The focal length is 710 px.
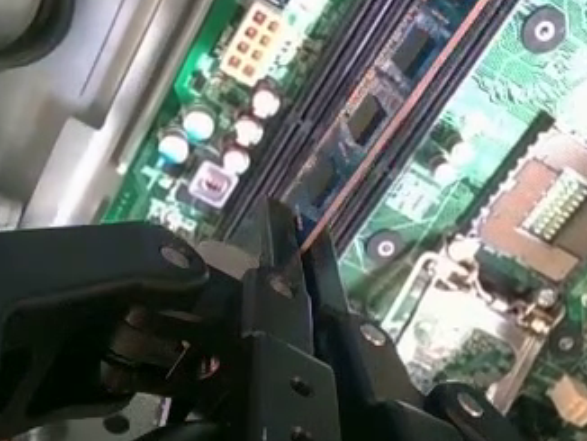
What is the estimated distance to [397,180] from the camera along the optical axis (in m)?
0.21

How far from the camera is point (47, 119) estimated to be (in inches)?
8.35

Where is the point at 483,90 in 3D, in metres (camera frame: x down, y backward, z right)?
(-0.036, -0.203, 0.053)

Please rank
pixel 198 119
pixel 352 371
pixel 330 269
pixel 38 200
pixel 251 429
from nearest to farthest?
pixel 251 429 < pixel 352 371 < pixel 330 269 < pixel 198 119 < pixel 38 200

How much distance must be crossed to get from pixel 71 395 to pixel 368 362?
4.7 centimetres

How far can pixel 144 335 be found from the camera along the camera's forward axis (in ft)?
0.35

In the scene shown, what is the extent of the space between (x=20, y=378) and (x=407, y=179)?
14.6 cm

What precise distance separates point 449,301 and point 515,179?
0.04 m

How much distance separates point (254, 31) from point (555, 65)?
8.4 cm

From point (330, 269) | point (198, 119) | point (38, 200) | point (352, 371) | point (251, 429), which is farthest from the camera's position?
point (38, 200)

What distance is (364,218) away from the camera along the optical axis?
0.692 ft

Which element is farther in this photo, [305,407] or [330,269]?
[330,269]

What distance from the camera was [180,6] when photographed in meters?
0.20

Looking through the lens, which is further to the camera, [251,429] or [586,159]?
[586,159]

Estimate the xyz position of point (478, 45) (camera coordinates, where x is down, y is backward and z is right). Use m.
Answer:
(-0.046, -0.193, 0.048)

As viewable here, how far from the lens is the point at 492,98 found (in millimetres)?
204

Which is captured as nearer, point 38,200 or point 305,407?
point 305,407

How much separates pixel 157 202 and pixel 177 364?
10.8cm

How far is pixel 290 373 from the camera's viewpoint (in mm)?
95

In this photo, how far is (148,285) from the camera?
101 millimetres

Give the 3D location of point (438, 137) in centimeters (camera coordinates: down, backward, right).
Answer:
(-2.4, -20.9, 4.1)

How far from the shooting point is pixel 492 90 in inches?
8.01

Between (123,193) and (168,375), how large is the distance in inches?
4.31
